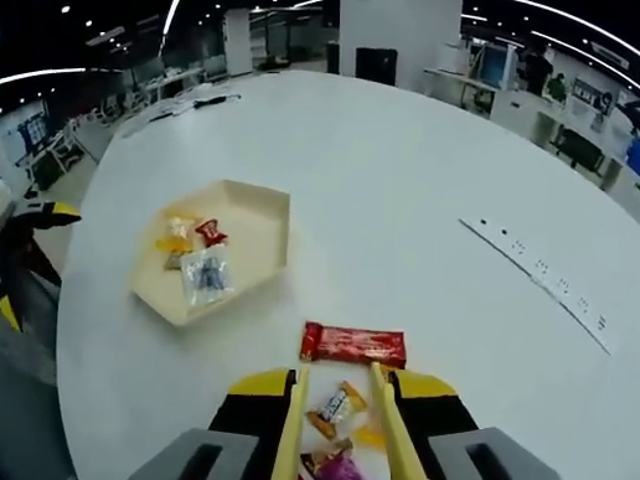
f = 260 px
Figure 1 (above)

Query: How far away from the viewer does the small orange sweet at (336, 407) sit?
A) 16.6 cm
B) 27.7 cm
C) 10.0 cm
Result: A) 16.6 cm
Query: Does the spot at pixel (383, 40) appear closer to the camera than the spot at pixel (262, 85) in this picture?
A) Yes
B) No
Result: B) No
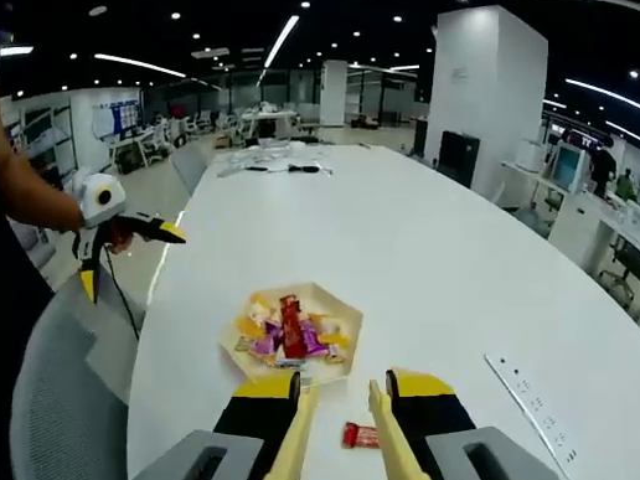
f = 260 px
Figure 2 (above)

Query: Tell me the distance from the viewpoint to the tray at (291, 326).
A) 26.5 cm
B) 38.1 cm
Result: B) 38.1 cm
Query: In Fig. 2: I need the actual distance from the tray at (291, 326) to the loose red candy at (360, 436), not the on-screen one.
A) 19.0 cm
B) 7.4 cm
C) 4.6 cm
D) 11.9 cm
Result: A) 19.0 cm
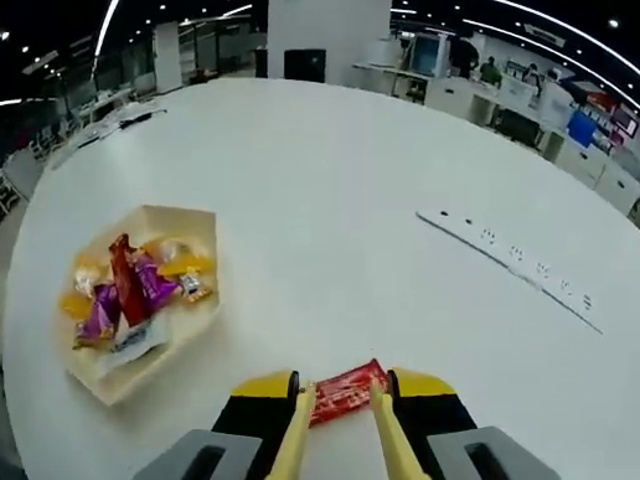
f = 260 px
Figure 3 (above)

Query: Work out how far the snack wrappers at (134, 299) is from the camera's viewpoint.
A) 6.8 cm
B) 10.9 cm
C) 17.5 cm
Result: C) 17.5 cm
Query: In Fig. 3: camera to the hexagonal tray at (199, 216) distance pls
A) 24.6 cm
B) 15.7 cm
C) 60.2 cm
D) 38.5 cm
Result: A) 24.6 cm
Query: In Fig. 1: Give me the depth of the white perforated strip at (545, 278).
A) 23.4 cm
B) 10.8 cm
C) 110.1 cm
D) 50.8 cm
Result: A) 23.4 cm
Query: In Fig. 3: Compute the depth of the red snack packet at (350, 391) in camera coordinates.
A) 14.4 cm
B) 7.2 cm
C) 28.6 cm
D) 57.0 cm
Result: A) 14.4 cm
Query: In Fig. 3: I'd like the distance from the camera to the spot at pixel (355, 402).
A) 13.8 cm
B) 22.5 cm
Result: A) 13.8 cm
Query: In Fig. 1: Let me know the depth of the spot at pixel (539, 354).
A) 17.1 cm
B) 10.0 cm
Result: A) 17.1 cm
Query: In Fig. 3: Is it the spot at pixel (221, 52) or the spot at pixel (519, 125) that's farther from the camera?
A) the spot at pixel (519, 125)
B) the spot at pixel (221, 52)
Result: B) the spot at pixel (221, 52)
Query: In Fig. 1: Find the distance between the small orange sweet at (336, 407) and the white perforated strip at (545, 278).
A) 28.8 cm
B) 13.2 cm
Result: A) 28.8 cm
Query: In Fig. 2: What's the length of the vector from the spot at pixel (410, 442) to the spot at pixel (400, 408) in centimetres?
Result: 1.6 cm
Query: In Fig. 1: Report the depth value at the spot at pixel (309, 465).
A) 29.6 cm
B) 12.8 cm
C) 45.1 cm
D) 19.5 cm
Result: B) 12.8 cm
